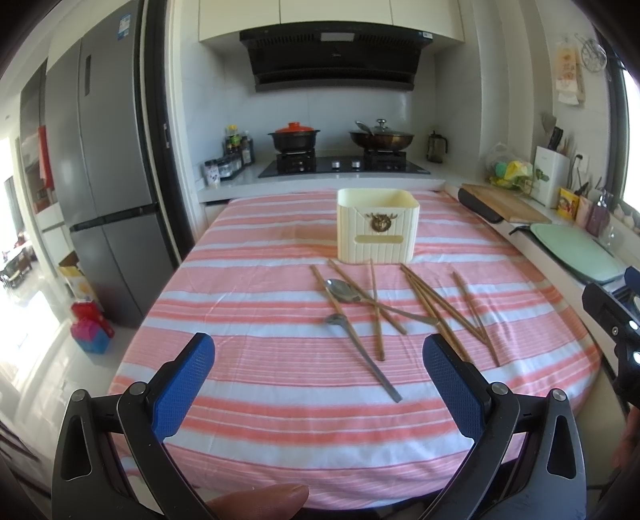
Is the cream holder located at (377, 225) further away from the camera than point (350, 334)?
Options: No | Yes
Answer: Yes
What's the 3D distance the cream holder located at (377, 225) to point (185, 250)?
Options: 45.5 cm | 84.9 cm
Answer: 84.9 cm
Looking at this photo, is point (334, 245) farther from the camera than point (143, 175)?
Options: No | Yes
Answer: No
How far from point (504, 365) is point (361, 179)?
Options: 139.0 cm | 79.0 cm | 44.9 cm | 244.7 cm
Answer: 79.0 cm
